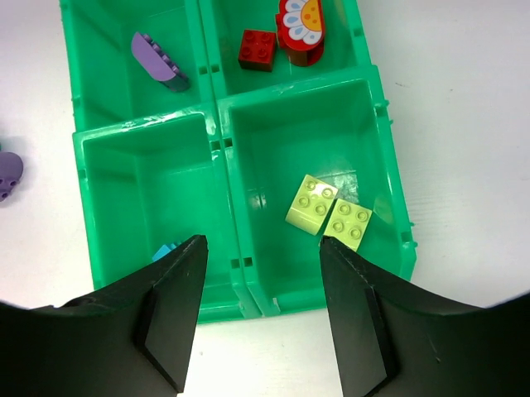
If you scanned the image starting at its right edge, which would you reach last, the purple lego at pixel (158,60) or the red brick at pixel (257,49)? The purple lego.
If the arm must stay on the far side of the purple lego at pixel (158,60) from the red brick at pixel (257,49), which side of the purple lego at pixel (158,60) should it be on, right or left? Left.
